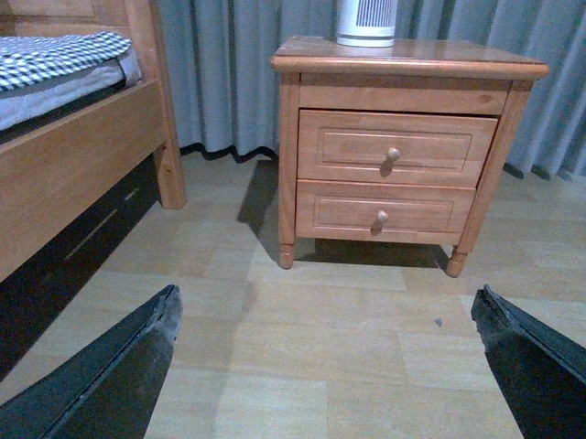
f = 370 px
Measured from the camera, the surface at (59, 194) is 57.1 cm away.
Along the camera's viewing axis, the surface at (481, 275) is 87.6 cm out.
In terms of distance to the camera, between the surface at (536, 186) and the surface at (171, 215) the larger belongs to the surface at (536, 186).
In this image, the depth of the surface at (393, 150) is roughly 70.7 cm.
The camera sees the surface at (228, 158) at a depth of 146.9 cm.
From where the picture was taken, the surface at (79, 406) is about 6.2 cm away.
